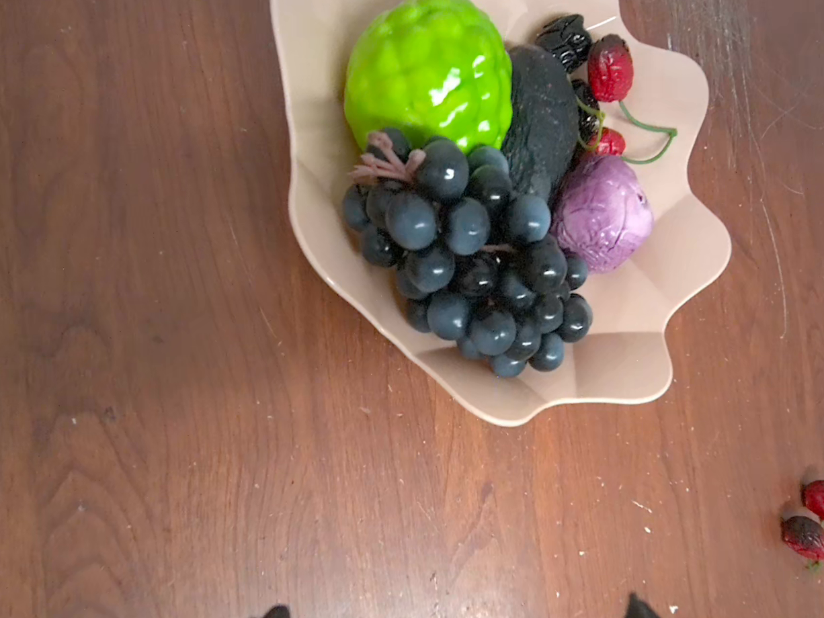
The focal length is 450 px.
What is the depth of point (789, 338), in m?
0.395
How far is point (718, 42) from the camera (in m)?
0.390
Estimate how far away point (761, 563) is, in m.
0.355
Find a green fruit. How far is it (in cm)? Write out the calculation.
Pixel: (428, 72)
Edges: (347, 69), (510, 72)
Size in the image = sqrt((510 - 347)^2 + (72 - 69)^2) = 163 px
Real size: about 6.9 cm
Depth = focal length * real size / size in the image = 450 * 6.9 / 163 = 19.0 cm
